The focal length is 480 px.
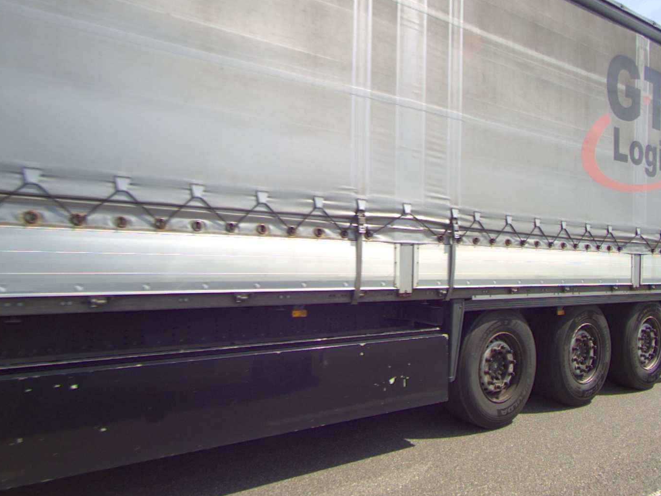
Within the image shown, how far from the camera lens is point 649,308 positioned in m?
5.73

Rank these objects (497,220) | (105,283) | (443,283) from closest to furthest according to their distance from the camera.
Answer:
(105,283), (443,283), (497,220)

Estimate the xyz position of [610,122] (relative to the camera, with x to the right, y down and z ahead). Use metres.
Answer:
(2.90, -1.25, 5.07)

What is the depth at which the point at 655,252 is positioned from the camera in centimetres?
560

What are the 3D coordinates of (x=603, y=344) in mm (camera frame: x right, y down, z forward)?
(2897, 990, 5161)

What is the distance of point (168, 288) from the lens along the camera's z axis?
257 cm

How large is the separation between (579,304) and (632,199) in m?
1.28

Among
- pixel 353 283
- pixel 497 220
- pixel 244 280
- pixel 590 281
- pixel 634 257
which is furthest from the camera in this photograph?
pixel 634 257

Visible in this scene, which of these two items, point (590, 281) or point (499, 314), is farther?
point (590, 281)

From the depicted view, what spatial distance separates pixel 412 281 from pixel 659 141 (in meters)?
4.11

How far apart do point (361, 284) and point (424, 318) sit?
115cm

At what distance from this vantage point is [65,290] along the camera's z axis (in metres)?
2.36

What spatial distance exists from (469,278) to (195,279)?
228 cm

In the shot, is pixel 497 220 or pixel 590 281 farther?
pixel 590 281

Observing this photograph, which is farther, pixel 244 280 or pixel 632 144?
pixel 632 144

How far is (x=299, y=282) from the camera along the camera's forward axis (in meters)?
3.02

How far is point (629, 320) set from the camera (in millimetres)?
5584

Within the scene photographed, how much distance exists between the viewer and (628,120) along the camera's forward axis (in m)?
5.23

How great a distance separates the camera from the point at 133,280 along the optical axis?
2.46 meters

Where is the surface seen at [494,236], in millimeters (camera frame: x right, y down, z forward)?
(1353, -86, 3995)

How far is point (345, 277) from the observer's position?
3.25 meters

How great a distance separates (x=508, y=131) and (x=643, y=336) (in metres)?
3.24

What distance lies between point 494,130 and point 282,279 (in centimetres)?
223
